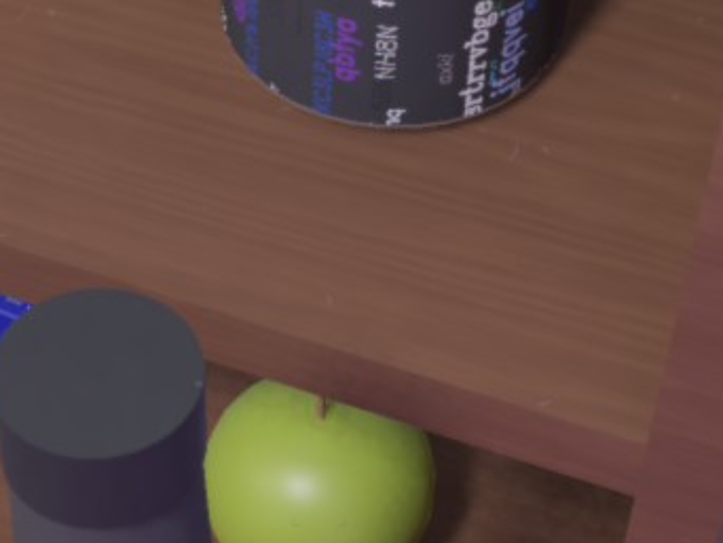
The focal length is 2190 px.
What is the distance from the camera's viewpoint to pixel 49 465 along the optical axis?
293mm

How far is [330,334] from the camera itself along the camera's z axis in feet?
1.38

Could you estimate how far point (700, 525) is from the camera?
41.6 centimetres

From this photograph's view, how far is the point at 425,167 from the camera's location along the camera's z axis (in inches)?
17.70

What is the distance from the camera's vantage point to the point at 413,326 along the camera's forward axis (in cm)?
42.2

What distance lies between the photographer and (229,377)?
0.66 m
